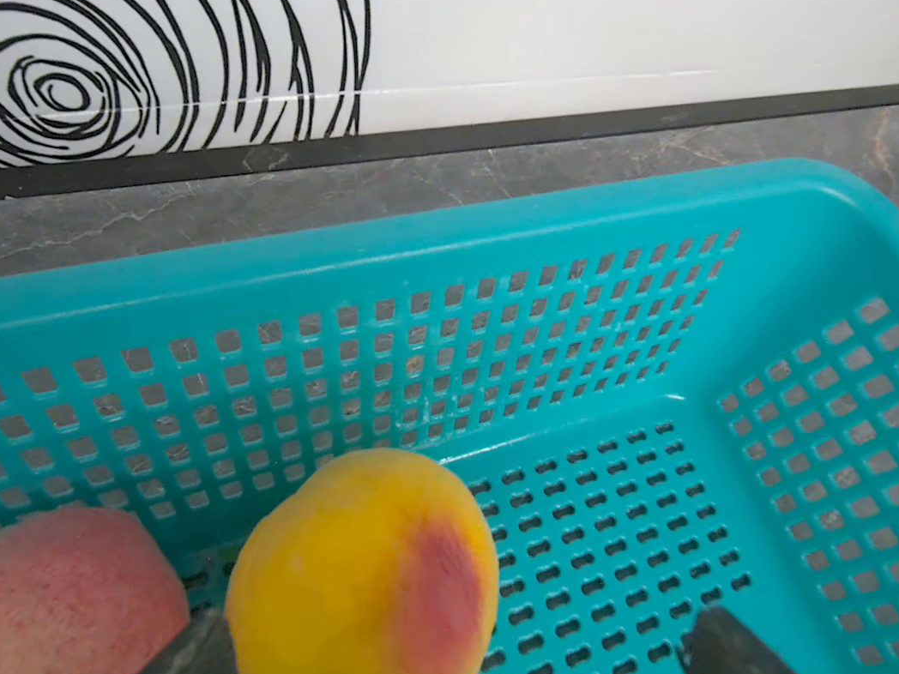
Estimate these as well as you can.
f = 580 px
What side-to-side motion aligns the claw with the plain yellow toy peach seen at (364,583), in centimetres? No need to be exact. Digits only. Positive means left.
Answer: 2
For this image, determine the depth of the plain yellow toy peach seen at (364,583). I need it in centimetres. No need to be exact. Digits only.
Answer: 14
Guess how far the turquoise basket seen at (730,407) is from the lens. I need it in centimetres. No need to be exact. Digits only.
Answer: 25
Could you tell me how far to the left or right the turquoise basket seen at (730,407) is from the fingers, in centimetres? No need to be exact. Digits only. Count left as positive.
Answer: -12
